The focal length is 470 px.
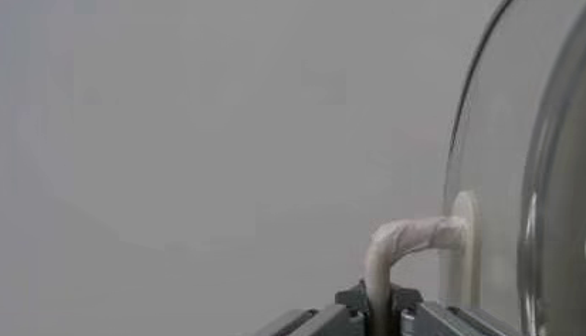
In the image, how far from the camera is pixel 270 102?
542 millimetres

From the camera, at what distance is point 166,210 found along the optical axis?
1.809 ft

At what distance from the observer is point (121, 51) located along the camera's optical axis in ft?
1.866

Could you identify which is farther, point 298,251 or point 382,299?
point 298,251

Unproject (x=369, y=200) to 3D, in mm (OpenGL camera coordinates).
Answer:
(88, -37, -522)

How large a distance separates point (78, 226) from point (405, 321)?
1.553 ft

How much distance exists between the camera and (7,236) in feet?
1.896

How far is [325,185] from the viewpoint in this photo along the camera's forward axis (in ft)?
1.737

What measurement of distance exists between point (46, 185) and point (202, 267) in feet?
0.679

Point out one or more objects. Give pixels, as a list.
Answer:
- glass (517, 136)

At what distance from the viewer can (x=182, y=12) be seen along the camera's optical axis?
0.561 metres

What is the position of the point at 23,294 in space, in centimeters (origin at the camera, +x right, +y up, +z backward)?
(-30.8, -14.6, -57.0)

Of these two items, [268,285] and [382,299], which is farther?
[268,285]

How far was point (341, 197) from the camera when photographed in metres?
0.527

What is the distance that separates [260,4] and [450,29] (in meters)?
0.218

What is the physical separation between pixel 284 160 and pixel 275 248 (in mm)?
100

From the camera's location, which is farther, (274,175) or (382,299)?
(274,175)

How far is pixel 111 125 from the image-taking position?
56.6 cm
